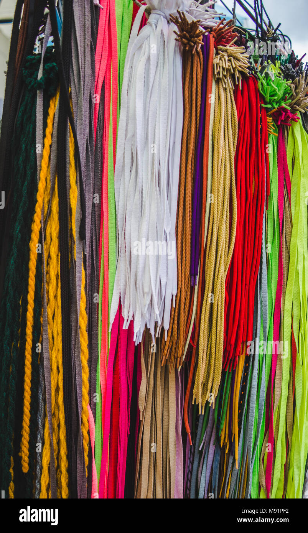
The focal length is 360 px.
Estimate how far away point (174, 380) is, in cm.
71.3
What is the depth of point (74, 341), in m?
0.609
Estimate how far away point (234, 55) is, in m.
0.683
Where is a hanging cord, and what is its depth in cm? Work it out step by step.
Pixel: (31, 280)
Edges: (23, 469), (58, 91)
Size in the image = √((58 - 23)² + (469 - 91)²) = 380 px
Real size ≈ 62.0 cm
Distance = focal length × real size / size in the image = 360 × 62.0 / 380 = 58.7 cm
